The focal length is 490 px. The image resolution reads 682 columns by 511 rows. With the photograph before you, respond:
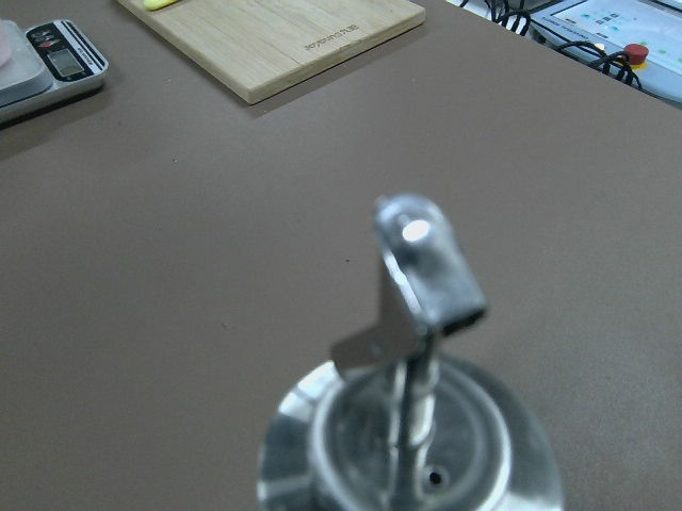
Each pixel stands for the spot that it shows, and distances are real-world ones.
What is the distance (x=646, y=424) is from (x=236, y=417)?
0.747 ft

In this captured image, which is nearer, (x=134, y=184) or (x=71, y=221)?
(x=71, y=221)

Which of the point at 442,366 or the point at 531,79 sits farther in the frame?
the point at 531,79

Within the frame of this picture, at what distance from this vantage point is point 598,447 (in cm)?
26.3

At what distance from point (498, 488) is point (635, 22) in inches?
29.30

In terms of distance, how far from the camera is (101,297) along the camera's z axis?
334 mm

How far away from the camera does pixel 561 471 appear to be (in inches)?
10.10

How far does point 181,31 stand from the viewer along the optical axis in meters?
0.534

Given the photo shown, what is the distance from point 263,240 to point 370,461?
210mm

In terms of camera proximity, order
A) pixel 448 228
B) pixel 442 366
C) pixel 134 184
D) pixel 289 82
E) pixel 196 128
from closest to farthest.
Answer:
pixel 442 366 → pixel 448 228 → pixel 134 184 → pixel 196 128 → pixel 289 82

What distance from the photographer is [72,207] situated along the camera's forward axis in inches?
15.35

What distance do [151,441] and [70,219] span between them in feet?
0.654

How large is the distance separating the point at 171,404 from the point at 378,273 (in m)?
0.155

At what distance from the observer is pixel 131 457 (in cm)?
26.7

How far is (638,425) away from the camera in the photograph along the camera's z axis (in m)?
0.270

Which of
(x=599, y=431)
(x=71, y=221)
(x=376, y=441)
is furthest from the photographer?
(x=71, y=221)

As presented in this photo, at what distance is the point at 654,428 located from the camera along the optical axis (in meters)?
0.269

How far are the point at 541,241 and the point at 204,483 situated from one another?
270 millimetres

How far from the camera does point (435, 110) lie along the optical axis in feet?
1.500

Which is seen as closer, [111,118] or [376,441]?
[376,441]

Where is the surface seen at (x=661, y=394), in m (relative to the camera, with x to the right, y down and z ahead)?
(0.182, 0.080, 0.281)

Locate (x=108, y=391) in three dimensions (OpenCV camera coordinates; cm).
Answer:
(-13.8, 8.1, 29.1)

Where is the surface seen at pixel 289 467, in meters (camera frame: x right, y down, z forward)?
(-0.022, 0.090, 0.206)
